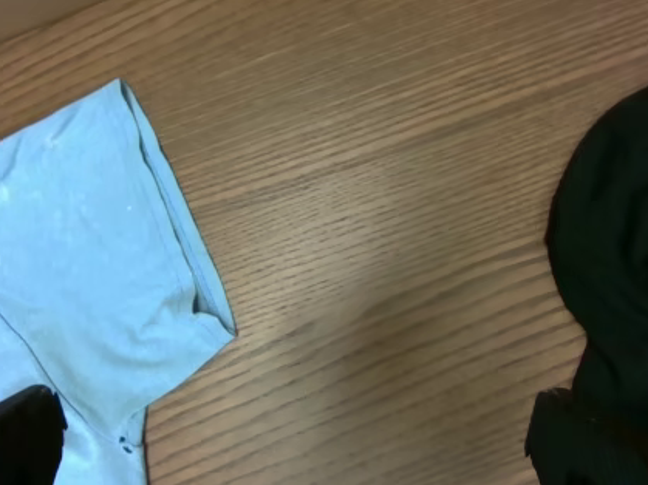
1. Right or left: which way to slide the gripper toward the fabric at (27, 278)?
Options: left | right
left
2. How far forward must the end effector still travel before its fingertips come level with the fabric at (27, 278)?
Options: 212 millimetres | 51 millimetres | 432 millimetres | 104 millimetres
212 millimetres
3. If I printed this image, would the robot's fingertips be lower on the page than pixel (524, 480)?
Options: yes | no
no
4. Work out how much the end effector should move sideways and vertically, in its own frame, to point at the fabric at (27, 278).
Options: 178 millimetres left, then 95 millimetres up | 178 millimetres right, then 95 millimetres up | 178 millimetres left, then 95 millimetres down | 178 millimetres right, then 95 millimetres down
178 millimetres left, then 95 millimetres down
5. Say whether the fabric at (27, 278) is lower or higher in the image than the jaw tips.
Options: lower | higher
higher
